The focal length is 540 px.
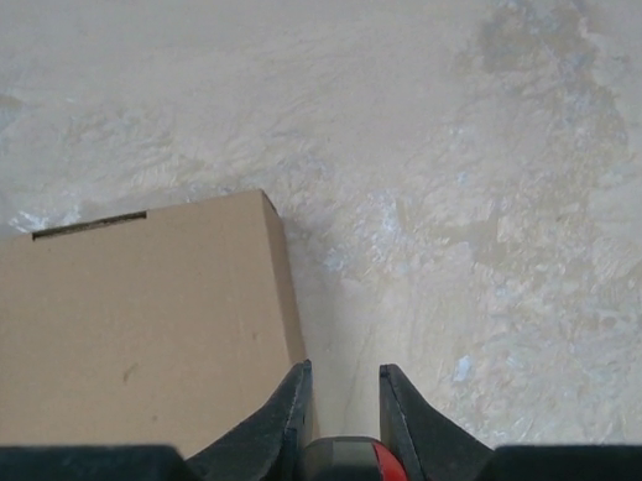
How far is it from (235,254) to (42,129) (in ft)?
0.601

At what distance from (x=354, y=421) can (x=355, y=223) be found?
11.9 cm

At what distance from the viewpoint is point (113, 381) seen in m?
0.264

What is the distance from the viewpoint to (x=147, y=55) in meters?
0.368

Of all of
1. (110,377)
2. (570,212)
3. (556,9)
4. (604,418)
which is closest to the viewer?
(110,377)

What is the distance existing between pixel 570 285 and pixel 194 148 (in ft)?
0.820

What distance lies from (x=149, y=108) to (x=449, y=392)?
261 millimetres

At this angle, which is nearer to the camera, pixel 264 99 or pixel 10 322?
pixel 10 322

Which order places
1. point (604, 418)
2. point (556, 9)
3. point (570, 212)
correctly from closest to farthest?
point (604, 418) → point (570, 212) → point (556, 9)

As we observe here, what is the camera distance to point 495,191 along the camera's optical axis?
332mm

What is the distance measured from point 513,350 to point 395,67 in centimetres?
19.5

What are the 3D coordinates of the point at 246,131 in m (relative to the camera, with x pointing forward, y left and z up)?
(0.352, 0.047, 0.069)

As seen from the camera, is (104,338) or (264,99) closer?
(104,338)

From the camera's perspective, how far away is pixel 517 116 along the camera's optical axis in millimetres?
341

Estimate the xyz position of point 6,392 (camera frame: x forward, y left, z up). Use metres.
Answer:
(0.268, 0.154, -0.075)

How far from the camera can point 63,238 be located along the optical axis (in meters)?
0.280

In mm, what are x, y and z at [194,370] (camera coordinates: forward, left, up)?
(261, 61, -63)

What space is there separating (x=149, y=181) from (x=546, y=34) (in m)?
0.275

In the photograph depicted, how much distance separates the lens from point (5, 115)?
0.366m

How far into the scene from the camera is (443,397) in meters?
0.310

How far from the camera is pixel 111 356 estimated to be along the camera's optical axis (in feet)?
0.873

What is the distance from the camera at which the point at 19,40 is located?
0.377 m

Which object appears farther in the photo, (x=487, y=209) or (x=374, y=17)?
(x=374, y=17)
